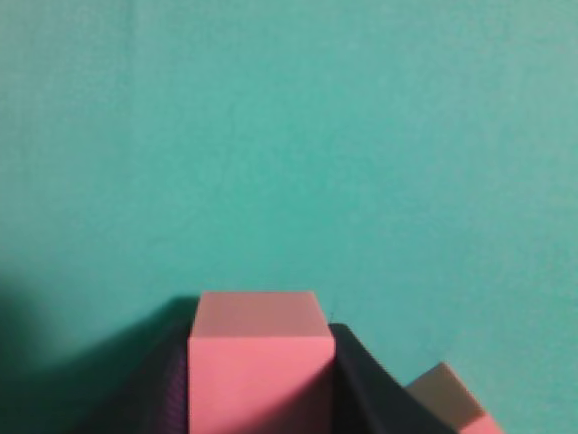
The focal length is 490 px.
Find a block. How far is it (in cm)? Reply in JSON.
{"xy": [261, 347], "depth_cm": 10.2}
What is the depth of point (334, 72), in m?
0.136
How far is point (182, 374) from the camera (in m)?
0.102
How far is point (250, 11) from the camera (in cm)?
13.4
